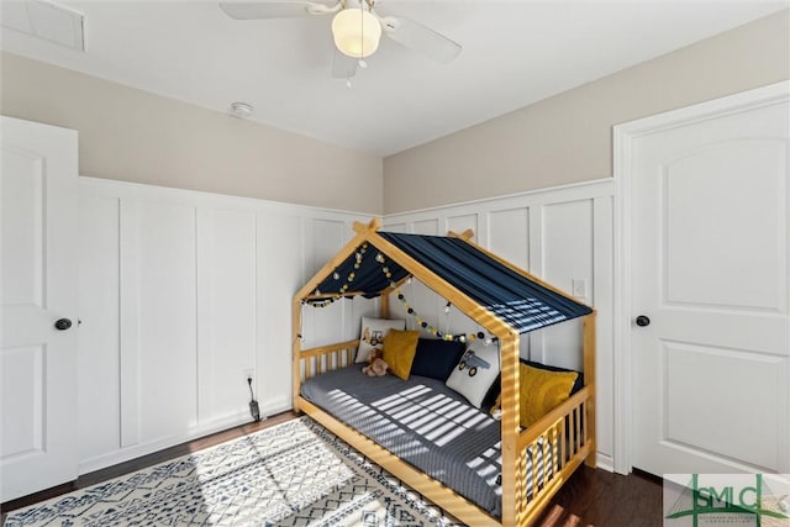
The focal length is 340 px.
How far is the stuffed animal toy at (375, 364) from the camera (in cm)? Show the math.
Edge pixels: (375, 348), (375, 376)
True span ≈ 24.5 cm
Apparent span = 376 - 348 = 28 px
Depth = focal length × true span / apparent span = 340 × 24.5 / 28 = 297.5 cm
